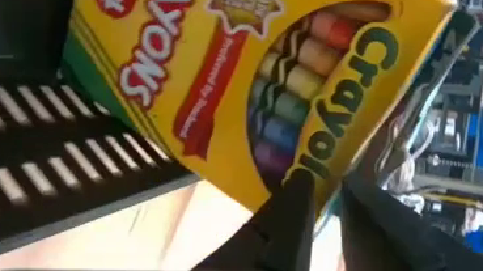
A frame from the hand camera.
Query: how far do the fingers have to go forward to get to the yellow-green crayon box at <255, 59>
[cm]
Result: 1.6 cm
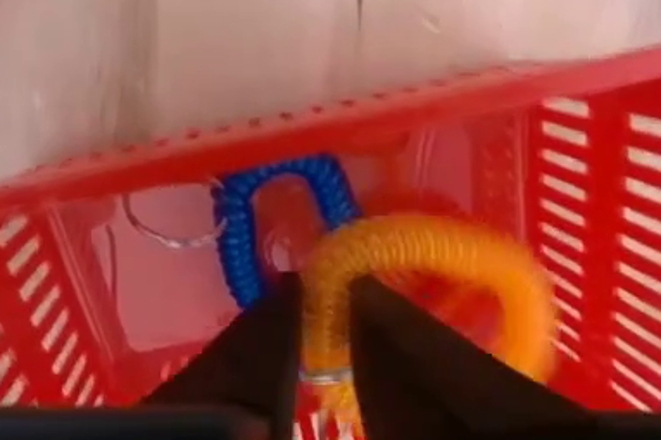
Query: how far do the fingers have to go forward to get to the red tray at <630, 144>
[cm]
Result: 1.7 cm
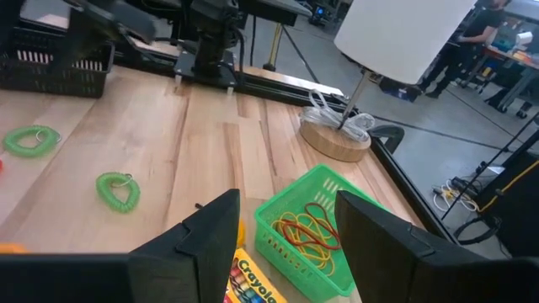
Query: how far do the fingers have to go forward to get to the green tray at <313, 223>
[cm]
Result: 20.7 cm
